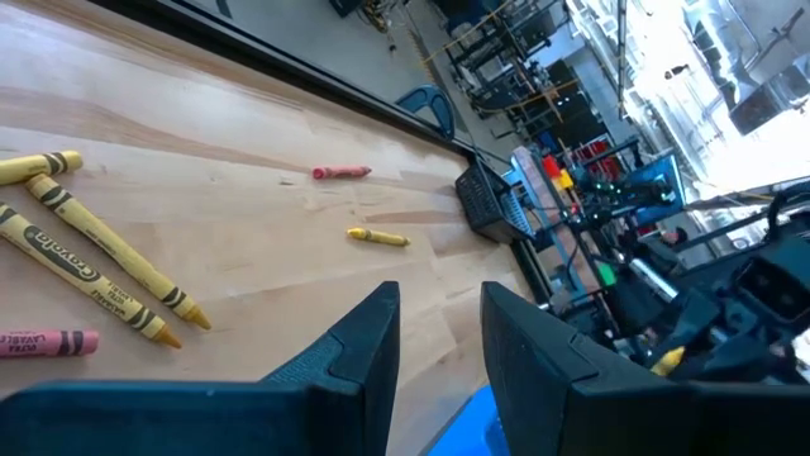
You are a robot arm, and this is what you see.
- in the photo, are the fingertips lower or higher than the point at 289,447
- The fingertips are higher in the photo.
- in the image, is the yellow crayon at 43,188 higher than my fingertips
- Yes.
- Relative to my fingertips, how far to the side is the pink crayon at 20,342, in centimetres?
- Best guess: 14.0 cm left.
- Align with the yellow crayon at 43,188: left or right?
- left
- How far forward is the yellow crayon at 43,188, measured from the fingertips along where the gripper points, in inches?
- Estimated 2.5 in.
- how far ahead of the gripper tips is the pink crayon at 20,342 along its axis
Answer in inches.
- That'd be 0.7 in.
